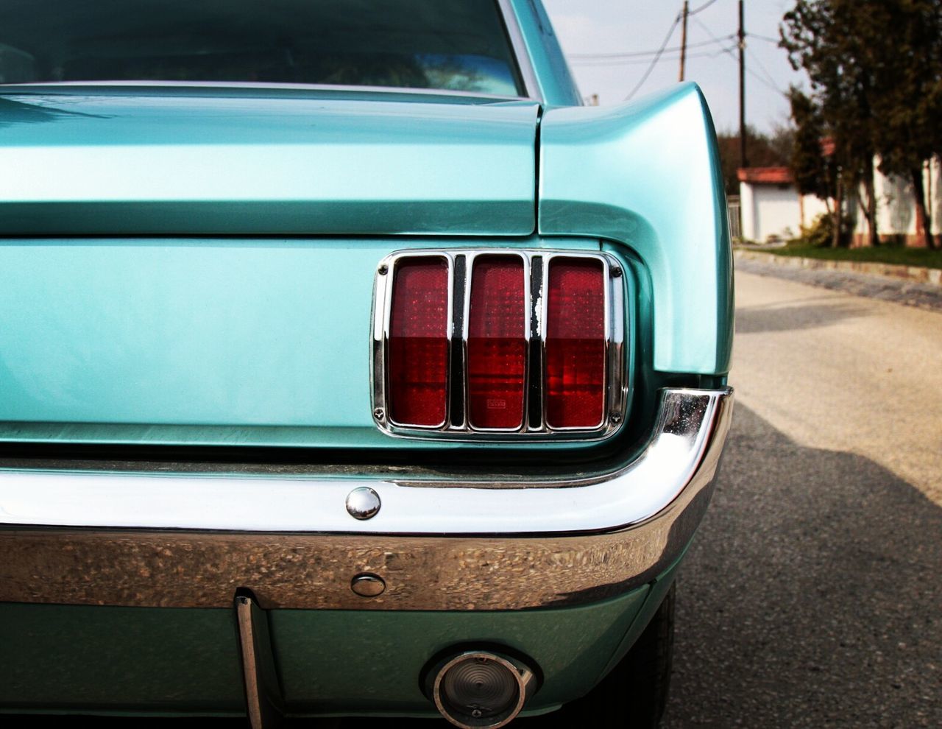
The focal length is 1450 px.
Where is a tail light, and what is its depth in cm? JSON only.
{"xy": [500, 345], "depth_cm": 121.6}
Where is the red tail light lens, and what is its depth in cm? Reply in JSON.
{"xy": [497, 342], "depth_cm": 121.5}
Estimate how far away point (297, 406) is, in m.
1.246
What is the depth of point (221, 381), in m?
1.244
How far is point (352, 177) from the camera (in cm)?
122.8
